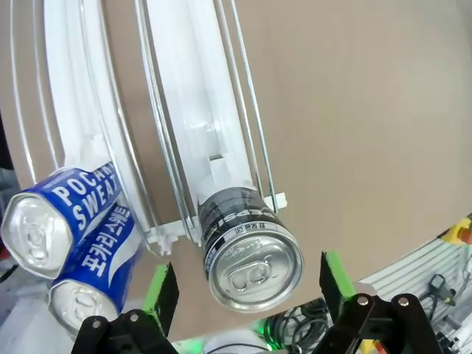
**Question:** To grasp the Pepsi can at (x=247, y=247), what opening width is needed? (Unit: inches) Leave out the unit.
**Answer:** 2.0

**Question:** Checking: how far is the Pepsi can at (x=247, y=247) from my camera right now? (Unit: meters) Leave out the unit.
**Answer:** 0.136

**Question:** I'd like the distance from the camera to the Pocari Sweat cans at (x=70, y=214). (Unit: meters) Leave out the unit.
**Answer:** 0.126

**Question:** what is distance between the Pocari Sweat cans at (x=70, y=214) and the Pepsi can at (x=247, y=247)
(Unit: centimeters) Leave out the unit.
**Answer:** 9.9

